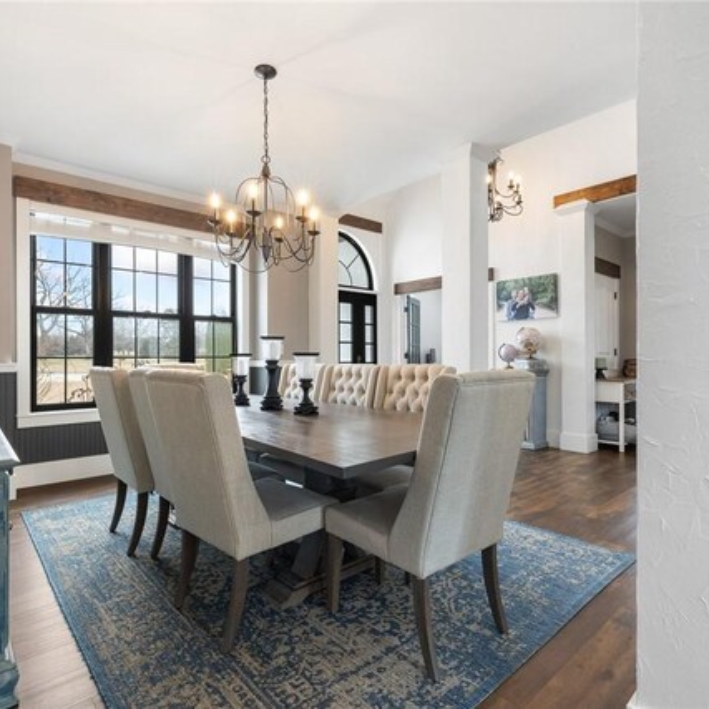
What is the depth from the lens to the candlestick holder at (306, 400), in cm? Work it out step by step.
Edges: (306, 378), (306, 416)
Physical size across the line of sight ≈ 22.7 cm
Apparent size = 416 − 378 = 38 px
Focal length ≈ 480 px
Depth = focal length × physical size / apparent size = 480 × 22.7 / 38 = 286.7 cm
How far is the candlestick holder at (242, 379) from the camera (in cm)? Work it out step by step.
Edges: (241, 353), (241, 406)
Physical size across the line of sight ≈ 37.9 cm
Apparent size = 406 − 353 = 53 px
Depth = focal length × physical size / apparent size = 480 × 37.9 / 53 = 343.2 cm
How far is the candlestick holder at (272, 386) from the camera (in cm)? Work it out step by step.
Edges: (271, 359), (271, 411)
Physical size across the line of sight ≈ 33.4 cm
Apparent size = 411 − 359 = 52 px
Depth = focal length × physical size / apparent size = 480 × 33.4 / 52 = 308.3 cm
